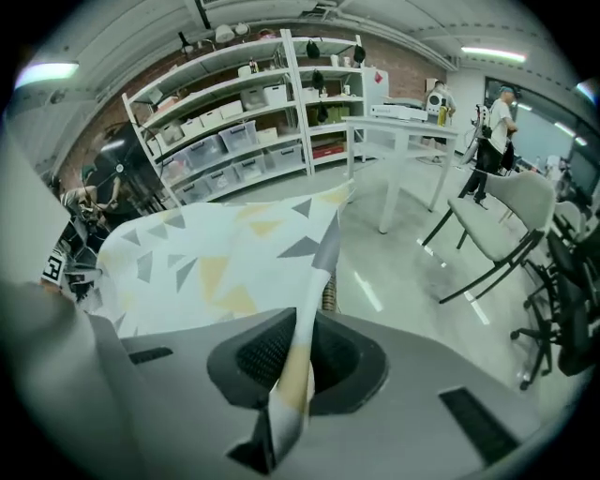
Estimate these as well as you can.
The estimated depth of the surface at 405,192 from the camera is 1.37 m.
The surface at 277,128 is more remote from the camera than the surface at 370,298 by 1.17 m.
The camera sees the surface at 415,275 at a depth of 0.76 m.
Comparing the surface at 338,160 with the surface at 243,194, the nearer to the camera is the surface at 243,194.
